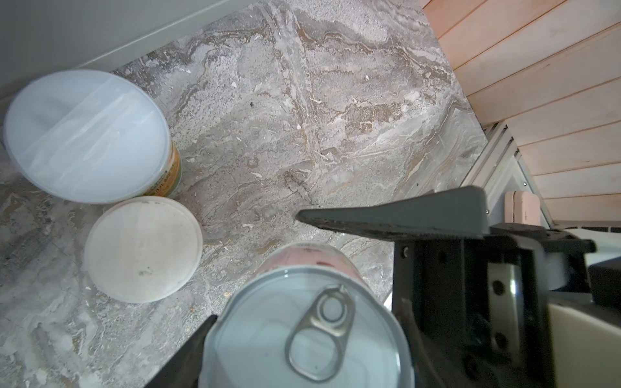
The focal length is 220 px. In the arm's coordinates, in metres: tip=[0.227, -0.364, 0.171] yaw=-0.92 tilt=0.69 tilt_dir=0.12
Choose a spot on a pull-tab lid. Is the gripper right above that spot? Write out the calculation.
Pull-tab lid: pixel (262, 336)
Spot straight below the gripper: (302, 326)
Gap right in the picture ≈ -0.021 m
Gap up in the picture ≈ 0.006 m (as if seen from straight overhead; perspective puts the point's pixel below the landing spot)
Picture right, in the arm's axes = (cos(yaw), sin(yaw)) = (cos(-0.92), sin(-0.92)) = (0.606, -0.796)
Picture up, in the arm's axes = (-sin(yaw), cos(yaw)) = (0.796, 0.606)
Move = gap right × picture right + gap up × picture up = -0.021 × (0.606, -0.796) + 0.006 × (0.796, 0.606) = (-0.008, 0.020) m
Target = tip + move = (0.227, -0.364) + (-0.008, 0.020) = (0.219, -0.344) m
Distance to move = √((-0.008)² + 0.020²) = 0.022 m
Lined up (within 0.02 m)? 0.022 ≥ 0.02, so no
